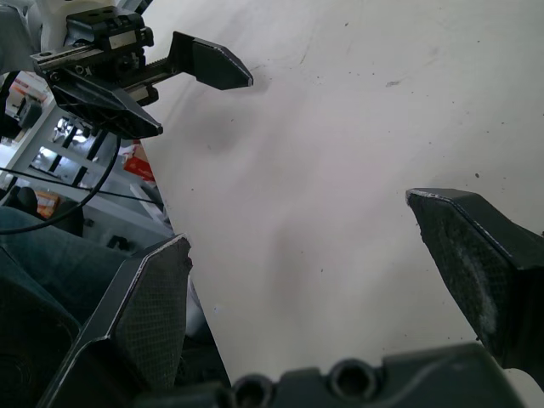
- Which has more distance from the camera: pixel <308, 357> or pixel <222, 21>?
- Pixel <222, 21>
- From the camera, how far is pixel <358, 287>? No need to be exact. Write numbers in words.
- Twelve centimetres
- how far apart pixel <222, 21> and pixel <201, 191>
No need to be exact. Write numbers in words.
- Twenty-one centimetres
